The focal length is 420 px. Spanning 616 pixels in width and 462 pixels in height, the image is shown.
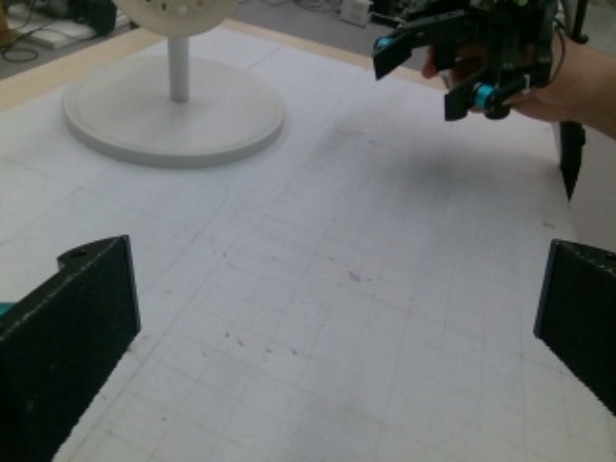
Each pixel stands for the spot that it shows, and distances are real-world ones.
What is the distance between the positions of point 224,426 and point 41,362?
0.157m

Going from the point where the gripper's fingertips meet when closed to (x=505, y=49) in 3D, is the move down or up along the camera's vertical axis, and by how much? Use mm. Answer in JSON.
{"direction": "up", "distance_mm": 135}

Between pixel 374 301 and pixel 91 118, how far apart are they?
0.285 metres

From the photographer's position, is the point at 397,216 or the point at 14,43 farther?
the point at 14,43

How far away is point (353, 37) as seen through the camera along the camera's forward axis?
9.020 ft

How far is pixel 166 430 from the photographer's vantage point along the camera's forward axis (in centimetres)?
19.3

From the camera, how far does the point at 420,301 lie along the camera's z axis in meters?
0.280

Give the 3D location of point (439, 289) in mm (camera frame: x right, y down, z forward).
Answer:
(90, 41, 291)

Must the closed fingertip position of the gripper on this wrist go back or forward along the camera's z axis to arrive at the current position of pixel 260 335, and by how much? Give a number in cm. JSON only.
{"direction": "forward", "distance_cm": 12.6}

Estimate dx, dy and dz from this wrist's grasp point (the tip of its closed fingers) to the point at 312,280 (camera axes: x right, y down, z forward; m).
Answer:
(-0.003, 0.025, 0.164)

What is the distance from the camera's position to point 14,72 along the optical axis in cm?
168.0

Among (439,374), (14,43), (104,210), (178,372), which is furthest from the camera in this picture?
(14,43)

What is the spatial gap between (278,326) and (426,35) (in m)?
0.257

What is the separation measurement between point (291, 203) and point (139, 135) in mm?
143

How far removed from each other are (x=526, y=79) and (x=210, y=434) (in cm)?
29.2

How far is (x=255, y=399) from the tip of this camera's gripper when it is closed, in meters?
0.130

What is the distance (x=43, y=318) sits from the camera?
0.062m

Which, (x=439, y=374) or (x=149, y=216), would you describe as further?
(x=149, y=216)

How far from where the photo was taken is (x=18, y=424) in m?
0.056

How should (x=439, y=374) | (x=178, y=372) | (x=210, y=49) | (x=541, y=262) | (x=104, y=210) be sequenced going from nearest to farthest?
(x=178, y=372) < (x=439, y=374) < (x=104, y=210) < (x=541, y=262) < (x=210, y=49)

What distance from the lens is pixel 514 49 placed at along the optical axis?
0.973 feet

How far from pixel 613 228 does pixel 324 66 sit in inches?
57.40

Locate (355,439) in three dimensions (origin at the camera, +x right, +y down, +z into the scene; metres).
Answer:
(0.023, 0.103, 0.205)

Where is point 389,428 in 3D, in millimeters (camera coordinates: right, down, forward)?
(41, 100, 213)

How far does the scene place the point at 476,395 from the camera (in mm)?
235

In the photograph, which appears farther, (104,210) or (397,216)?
(397,216)

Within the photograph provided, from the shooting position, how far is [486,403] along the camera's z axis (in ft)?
0.763
